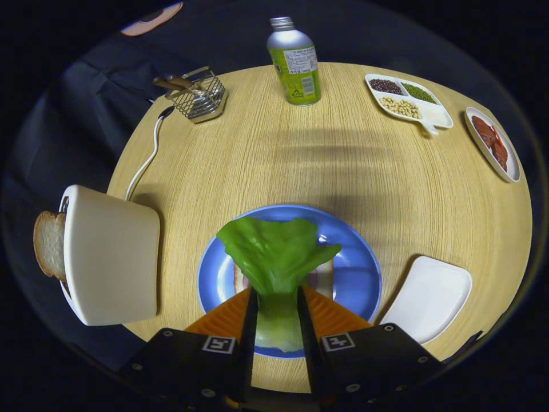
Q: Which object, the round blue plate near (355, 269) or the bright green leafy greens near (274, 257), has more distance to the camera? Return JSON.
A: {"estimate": "round blue plate"}
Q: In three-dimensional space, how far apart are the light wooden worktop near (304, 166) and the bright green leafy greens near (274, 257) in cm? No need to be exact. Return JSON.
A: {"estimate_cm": 15}
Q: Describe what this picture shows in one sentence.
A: A gripper holds a green lettuce leaf over a blue plate on a wooden table, with a toaster, a bottle, a small wire basket and dishes of food around it.
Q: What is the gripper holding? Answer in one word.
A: Lettuce
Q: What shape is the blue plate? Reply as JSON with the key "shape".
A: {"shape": "round"}
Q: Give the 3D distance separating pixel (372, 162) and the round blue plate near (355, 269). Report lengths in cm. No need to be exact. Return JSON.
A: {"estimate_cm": 16}
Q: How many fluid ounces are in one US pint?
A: There are 16 US fluid ounces in one US pint.
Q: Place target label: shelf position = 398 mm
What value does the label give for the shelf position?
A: 398 mm
